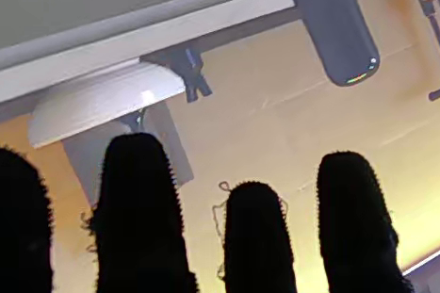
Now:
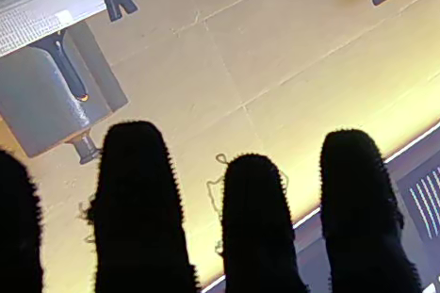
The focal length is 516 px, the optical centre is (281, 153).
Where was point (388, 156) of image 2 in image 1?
[438, 249]
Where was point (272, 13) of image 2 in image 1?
[334, 103]
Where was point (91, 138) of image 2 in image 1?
hidden
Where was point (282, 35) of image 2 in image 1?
[342, 124]
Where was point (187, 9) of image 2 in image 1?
[256, 96]
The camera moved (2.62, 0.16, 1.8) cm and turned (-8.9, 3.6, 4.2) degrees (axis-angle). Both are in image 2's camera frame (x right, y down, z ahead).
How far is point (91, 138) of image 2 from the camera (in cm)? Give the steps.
Match in image 1: hidden, so can't triangulate
Estimated depth ≈ 49.0 cm
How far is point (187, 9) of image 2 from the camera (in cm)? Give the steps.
Match in image 1: (256, 96)
Lens distortion: small
Without the rotation = (256, 96) rotated by (8.9, -3.6, -4.2) degrees = (215, 16)
Shift in x = 215 − 187 = 28 px
Pixels from centre = 215 − 281 = -66 px
Depth = (focal length × move right − pixels from centre × move ahead) / shift = (516 × 2.62 − (-66) × 1.8) / 28 = (1351.92 − (-118.8)) / 28 = 1470.72 / 28 = 52.5 cm
